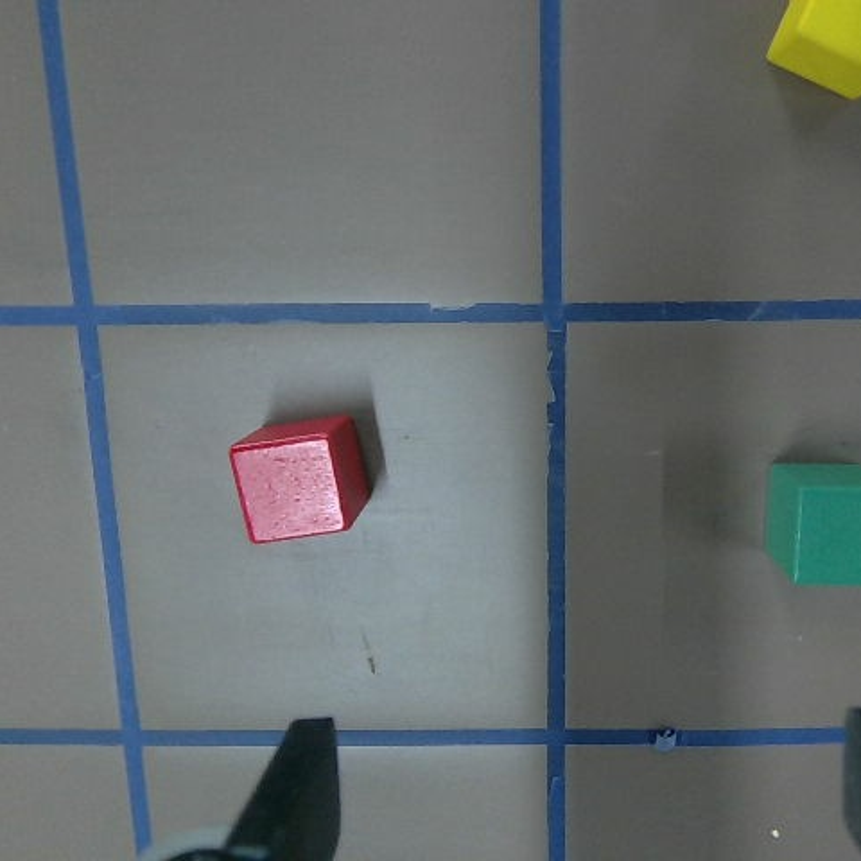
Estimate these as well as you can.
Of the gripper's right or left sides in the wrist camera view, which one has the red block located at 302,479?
left
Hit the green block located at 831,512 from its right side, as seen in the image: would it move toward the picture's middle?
yes
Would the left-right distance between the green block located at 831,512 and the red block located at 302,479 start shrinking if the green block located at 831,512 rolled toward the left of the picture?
yes
